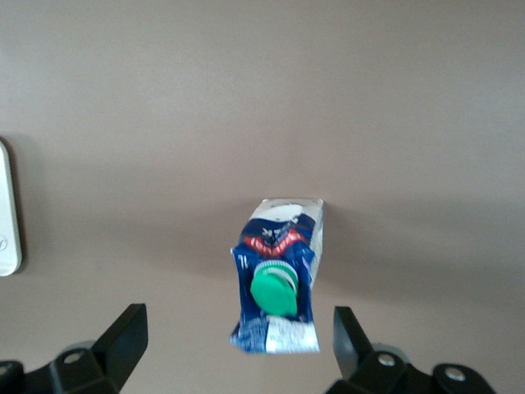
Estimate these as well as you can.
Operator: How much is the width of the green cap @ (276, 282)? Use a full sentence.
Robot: To grasp the green cap @ (276, 282), the gripper must open about 3.0 cm.
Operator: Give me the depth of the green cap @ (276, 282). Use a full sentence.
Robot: Relative to the camera, the green cap @ (276, 282) sits at a depth of 20.3 cm.
